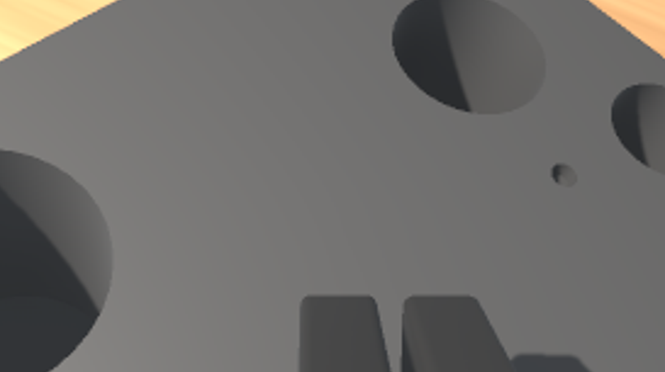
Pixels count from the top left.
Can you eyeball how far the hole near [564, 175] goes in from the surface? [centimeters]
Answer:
0.3
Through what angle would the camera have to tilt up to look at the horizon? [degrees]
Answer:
57
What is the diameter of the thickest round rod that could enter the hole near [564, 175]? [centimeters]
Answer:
0.5
